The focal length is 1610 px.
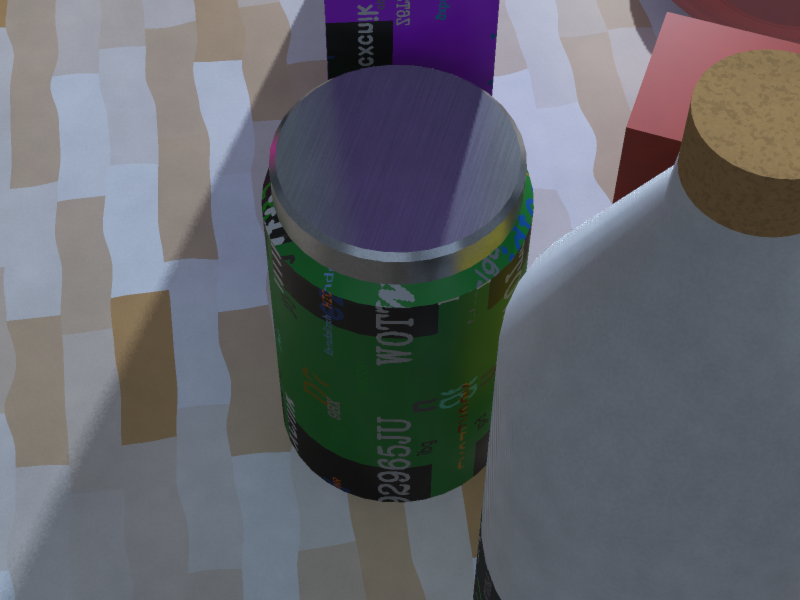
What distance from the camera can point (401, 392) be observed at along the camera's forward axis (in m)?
0.518

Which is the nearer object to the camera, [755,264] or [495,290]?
[755,264]

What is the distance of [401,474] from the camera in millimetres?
561

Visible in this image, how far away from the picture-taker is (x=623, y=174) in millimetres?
632

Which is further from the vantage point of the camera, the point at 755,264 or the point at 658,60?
the point at 658,60

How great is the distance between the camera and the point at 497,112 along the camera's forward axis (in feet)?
1.632

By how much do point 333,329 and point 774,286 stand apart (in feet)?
0.735

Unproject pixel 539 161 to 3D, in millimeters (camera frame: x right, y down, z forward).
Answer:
(59, -58, 678)

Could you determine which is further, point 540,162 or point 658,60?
point 540,162

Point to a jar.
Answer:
(393, 275)

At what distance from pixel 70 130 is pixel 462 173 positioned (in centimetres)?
26.1

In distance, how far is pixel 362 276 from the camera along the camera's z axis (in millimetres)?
474

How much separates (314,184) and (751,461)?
0.206m

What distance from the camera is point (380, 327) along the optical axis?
488 mm

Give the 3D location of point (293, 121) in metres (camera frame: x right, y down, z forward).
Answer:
(-0.033, -0.055, 0.495)

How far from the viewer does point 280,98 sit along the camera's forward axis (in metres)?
0.698

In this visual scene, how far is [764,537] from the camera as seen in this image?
0.316 m

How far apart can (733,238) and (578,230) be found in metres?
0.060
